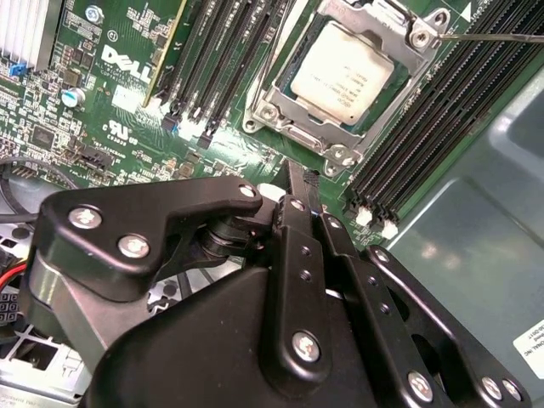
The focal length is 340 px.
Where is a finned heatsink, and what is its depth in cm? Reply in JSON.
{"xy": [29, 21], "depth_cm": 15.6}
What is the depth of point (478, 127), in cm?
19.2
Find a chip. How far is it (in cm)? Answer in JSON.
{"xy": [342, 74], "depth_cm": 17.0}
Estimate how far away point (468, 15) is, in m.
0.164
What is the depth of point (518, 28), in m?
0.165
